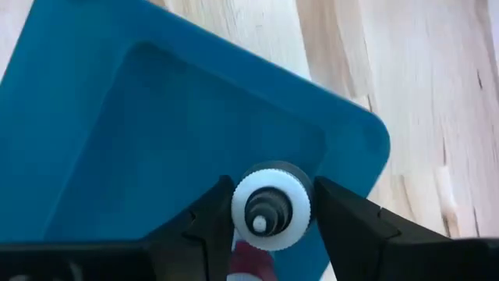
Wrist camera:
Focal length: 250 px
| gap fingertips the white-capped bottle near [271, 206] | 0.027 metres |
